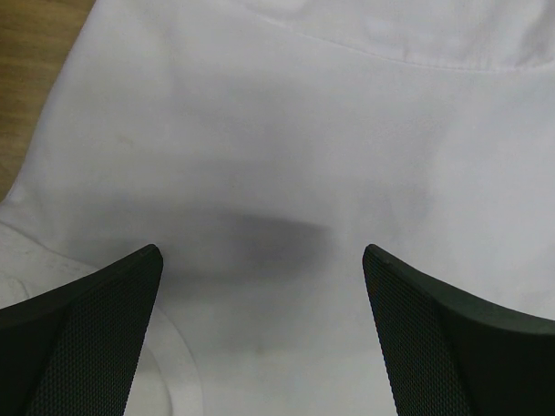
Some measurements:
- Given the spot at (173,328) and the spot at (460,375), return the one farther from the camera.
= spot at (173,328)
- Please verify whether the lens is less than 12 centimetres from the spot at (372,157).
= no
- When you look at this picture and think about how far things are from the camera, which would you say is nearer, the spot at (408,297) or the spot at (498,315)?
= spot at (498,315)
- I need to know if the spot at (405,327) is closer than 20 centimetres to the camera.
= yes
